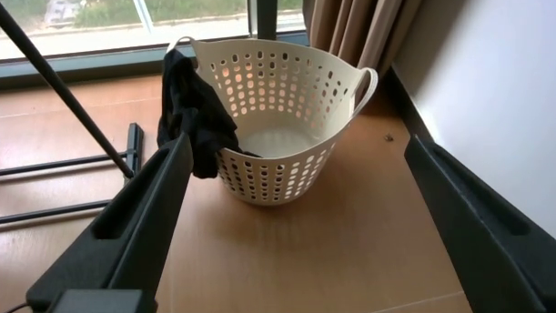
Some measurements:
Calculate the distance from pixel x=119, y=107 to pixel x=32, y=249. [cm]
50.0
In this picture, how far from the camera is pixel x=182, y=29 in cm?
122.1
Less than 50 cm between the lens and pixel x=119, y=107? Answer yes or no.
No.
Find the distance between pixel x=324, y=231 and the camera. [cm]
86.2
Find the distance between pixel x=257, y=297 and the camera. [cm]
75.8
